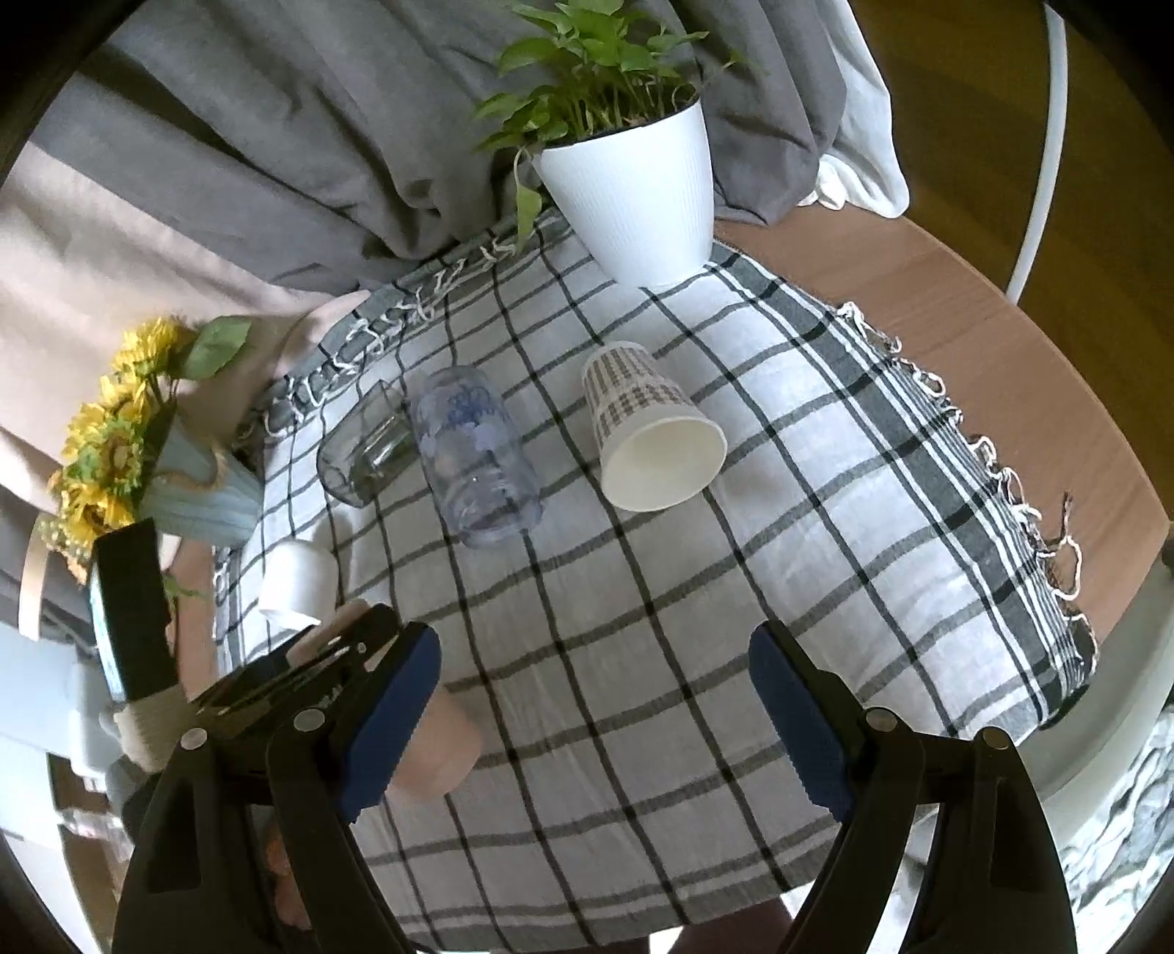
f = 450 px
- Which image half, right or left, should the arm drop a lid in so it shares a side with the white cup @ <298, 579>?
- left
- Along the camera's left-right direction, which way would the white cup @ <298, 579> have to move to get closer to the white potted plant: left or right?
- right
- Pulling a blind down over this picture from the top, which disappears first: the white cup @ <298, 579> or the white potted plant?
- the white potted plant
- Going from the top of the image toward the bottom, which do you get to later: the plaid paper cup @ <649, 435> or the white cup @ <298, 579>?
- the white cup
